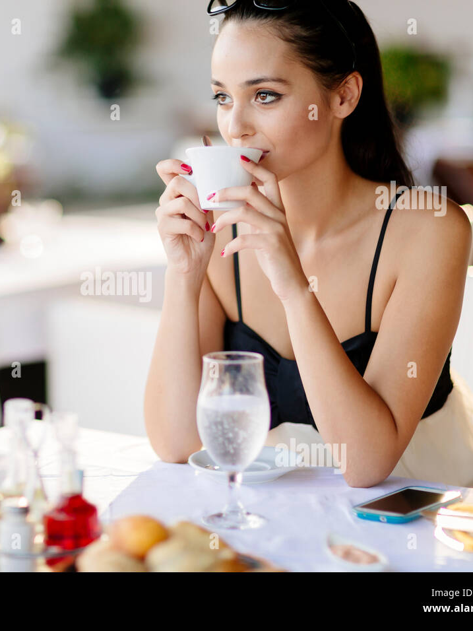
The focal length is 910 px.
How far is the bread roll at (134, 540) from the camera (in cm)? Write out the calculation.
Opposite edges: (117, 550), (155, 518)
Actual span parallel to the image plane ~ 4.7 cm
Span in pixels = sqrt((155 - 117)**2 + (550 - 518)**2) = 50 px
Depth = focal length * actual span / span in pixels = 910 * 4.7 / 50 = 85.5 cm
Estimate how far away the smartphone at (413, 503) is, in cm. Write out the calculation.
Opposite edges: (353, 510), (461, 496)
Actual span parallel to the image plane ~ 12.8 cm
Span in pixels = sqrt((461 - 353)**2 + (510 - 496)**2) = 109 px
Depth = focal length * actual span / span in pixels = 910 * 12.8 / 109 = 106.9 cm
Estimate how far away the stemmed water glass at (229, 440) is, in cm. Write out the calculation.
Opposite edges: (233, 352), (233, 529)
Actual span parallel to the image plane ~ 19.7 cm
Span in pixels = 529 - 352 = 177 px
Depth = focal length * actual span / span in pixels = 910 * 19.7 / 177 = 101.3 cm
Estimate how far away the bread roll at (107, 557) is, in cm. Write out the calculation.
Opposite edges: (76, 564), (144, 564)
Actual span parallel to the image plane ~ 6.3 cm
Span in pixels = 144 - 76 = 68 px
Depth = focal length * actual span / span in pixels = 910 * 6.3 / 68 = 84.3 cm
